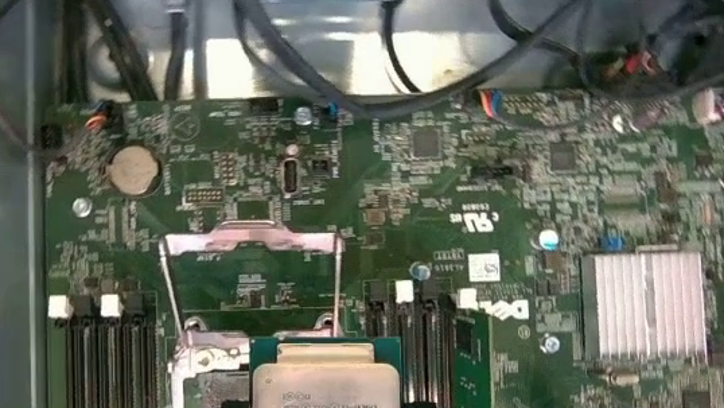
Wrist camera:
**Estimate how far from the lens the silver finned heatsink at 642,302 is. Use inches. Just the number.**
8.4

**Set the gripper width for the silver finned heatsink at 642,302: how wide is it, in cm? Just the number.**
4.9

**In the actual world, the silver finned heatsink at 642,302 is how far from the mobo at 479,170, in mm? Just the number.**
84

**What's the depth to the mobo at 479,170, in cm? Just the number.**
22.1

